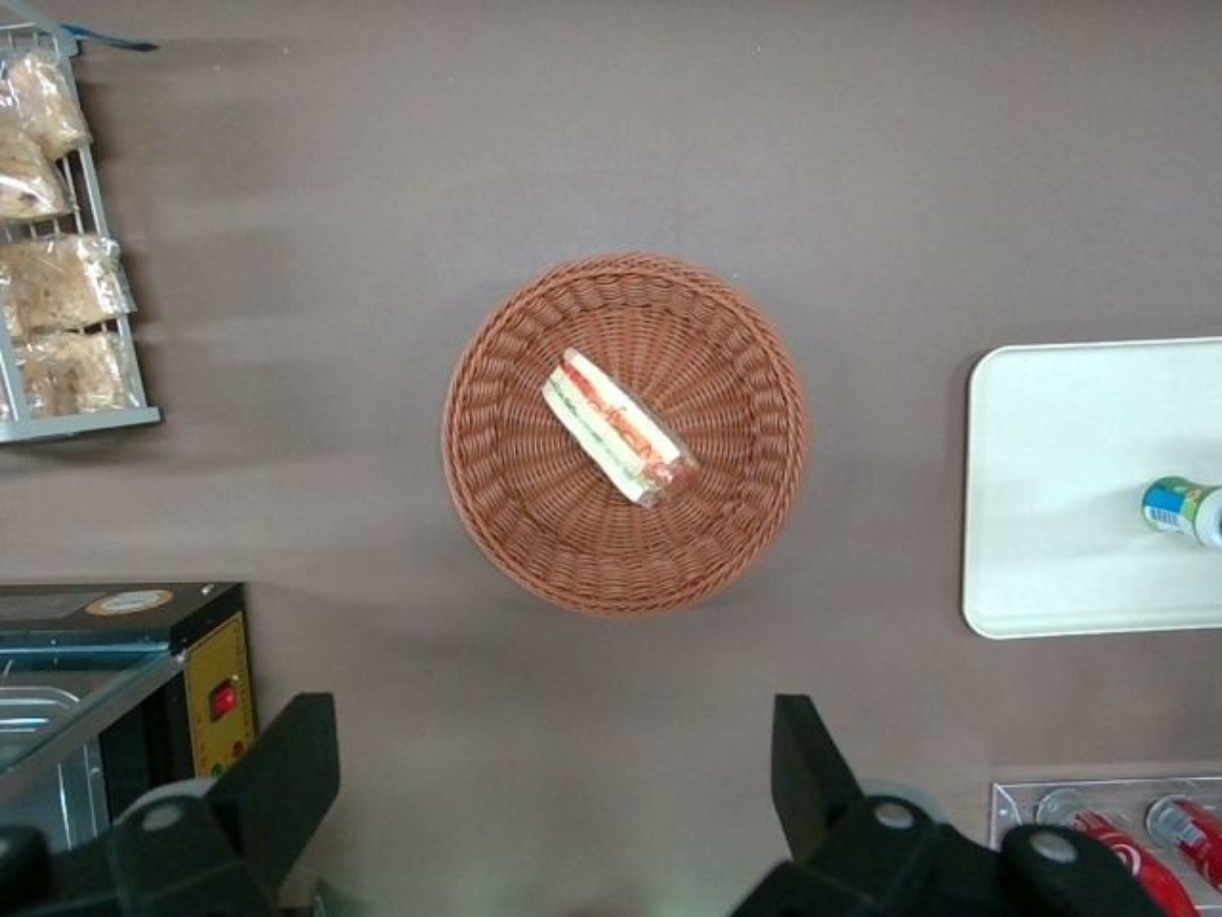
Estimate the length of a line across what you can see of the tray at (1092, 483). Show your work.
Real span ≈ 25.5 cm
Opposite edges: (1092, 342), (1092, 633)
Span in the image = 633 − 342 = 291 px
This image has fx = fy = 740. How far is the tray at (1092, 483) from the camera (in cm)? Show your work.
Depth = focal length × real span / span in the image = 740 × 25.5 / 291 = 64.8 cm
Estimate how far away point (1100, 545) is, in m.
0.642
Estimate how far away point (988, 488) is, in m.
0.632
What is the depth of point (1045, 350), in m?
0.612
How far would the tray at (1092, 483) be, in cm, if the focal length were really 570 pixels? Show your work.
Depth = focal length × real span / span in the image = 570 × 25.5 / 291 = 49.9 cm
